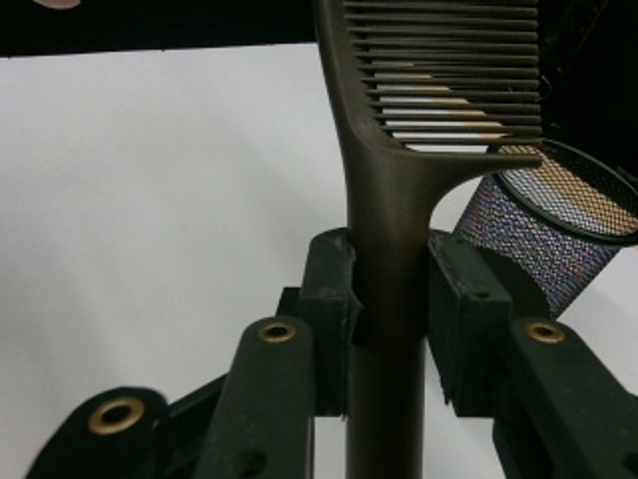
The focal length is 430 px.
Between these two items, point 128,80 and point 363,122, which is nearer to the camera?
point 363,122

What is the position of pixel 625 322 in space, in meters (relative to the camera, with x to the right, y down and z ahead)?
(0.214, 0.058, 0.286)

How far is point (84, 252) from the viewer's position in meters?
0.251

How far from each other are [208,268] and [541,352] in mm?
222

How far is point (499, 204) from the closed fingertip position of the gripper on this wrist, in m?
0.121

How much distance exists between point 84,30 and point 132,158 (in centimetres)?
43.4

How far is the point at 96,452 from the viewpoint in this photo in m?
0.052

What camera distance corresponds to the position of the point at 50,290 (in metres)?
0.231

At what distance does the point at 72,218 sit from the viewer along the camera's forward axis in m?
0.268

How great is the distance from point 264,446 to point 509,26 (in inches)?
3.13

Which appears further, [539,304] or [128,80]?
[128,80]

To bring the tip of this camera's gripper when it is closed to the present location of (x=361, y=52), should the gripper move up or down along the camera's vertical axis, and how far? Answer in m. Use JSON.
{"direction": "up", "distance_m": 0.040}

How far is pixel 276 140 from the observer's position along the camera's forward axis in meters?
0.367

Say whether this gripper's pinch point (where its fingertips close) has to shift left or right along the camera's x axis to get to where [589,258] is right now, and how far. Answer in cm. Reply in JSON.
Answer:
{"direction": "right", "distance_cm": 11.0}

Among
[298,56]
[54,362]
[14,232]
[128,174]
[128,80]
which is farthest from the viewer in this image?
[298,56]

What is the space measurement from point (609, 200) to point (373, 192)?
21.4 cm

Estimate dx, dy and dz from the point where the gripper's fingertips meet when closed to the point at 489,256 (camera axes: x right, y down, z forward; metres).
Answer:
(0.072, 0.002, 0.107)

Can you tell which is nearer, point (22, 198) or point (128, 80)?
point (22, 198)

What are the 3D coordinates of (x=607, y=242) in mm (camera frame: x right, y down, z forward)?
(128, 1, 182)

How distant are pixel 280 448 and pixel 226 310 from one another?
19.8 centimetres

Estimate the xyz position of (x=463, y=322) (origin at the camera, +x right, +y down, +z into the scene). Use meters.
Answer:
(0.022, 0.012, 0.064)

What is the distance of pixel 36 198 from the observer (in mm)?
274

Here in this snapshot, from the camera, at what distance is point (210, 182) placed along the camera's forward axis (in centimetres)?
31.4

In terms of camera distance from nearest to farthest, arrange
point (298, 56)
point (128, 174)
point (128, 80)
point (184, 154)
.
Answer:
1. point (128, 174)
2. point (184, 154)
3. point (128, 80)
4. point (298, 56)

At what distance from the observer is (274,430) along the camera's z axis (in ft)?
0.164

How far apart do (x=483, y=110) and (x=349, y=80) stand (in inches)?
0.97

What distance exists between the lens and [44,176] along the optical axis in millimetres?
289
